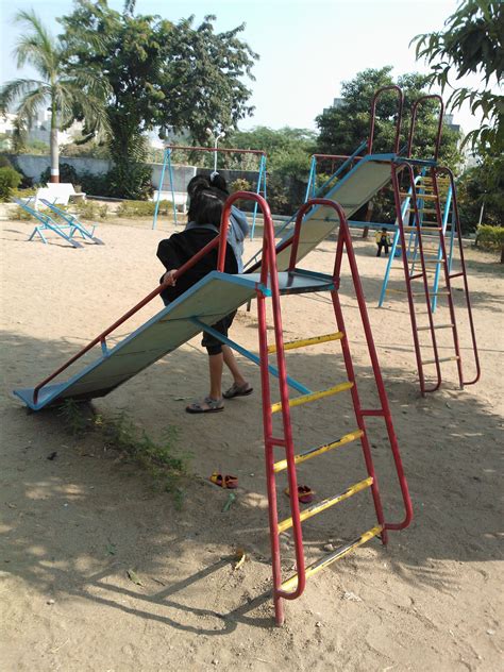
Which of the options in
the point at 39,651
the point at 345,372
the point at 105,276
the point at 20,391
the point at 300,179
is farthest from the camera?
the point at 300,179

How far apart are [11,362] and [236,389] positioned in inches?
73.4

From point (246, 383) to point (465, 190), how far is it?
51.3ft

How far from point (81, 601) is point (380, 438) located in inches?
90.0

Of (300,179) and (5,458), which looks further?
(300,179)

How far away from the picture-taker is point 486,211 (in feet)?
68.3

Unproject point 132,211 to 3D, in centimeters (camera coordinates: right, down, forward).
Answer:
(-381, -398, 1922)

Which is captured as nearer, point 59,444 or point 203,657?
point 203,657

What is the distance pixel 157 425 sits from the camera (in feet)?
13.0

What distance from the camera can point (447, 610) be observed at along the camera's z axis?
96.0 inches

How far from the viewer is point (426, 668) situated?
6.98 ft

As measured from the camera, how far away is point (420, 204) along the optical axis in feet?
29.8

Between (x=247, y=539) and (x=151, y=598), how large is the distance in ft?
1.90

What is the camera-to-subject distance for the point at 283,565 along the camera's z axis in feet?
8.71

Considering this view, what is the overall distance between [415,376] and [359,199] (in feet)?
5.50

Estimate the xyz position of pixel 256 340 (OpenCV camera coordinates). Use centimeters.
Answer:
(5, 5, 620)

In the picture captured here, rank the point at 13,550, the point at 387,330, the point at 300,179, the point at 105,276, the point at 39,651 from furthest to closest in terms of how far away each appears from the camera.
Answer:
1. the point at 300,179
2. the point at 105,276
3. the point at 387,330
4. the point at 13,550
5. the point at 39,651

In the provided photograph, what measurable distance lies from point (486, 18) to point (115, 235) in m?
11.6

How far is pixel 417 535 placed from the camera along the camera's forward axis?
2.96m

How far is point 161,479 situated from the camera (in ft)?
10.6

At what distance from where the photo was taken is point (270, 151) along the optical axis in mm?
46594

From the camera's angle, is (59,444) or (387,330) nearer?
(59,444)

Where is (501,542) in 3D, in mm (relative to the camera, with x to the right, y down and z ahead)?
(1221, 1013, 2955)
